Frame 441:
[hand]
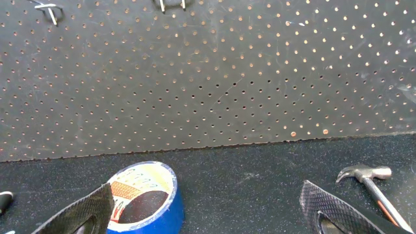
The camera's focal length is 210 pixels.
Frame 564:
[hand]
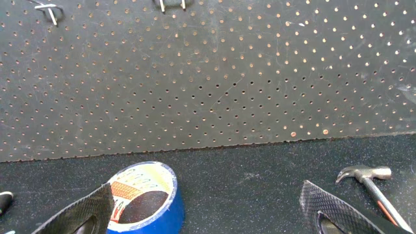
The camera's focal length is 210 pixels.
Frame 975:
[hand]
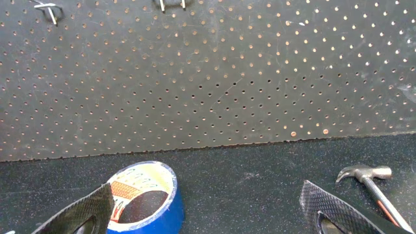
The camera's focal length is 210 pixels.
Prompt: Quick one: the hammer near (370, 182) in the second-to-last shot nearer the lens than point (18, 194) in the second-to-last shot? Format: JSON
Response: {"value": true}

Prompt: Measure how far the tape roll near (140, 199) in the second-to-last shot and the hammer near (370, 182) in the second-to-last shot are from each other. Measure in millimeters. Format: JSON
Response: {"value_mm": 284}

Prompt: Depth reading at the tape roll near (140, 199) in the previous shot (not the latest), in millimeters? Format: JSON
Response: {"value_mm": 280}

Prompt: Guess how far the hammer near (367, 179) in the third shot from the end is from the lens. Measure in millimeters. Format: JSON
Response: {"value_mm": 254}

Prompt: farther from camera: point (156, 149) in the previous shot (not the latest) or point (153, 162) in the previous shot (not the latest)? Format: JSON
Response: {"value": "point (156, 149) in the previous shot (not the latest)"}

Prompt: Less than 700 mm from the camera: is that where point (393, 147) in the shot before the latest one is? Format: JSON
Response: {"value": true}

